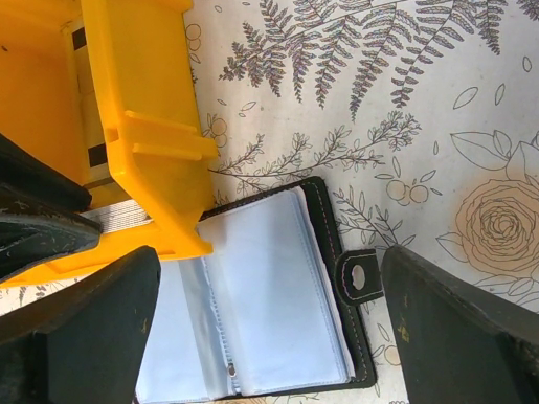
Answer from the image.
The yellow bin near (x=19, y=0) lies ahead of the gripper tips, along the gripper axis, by 7.2 inches.
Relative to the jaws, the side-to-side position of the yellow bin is 6.0 inches left.
